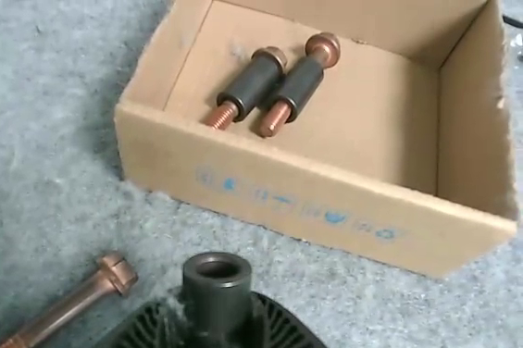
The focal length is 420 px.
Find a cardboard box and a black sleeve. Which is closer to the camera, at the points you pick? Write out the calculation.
Cardboard box: at (301, 212), depth ≈ 17.2 cm
Black sleeve: at (216, 310), depth ≈ 10.8 cm
Compare the depths: 10.8 < 17.2
Closer to the camera: black sleeve
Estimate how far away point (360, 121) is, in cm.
23.3
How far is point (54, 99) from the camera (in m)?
0.206
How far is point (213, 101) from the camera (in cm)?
22.1
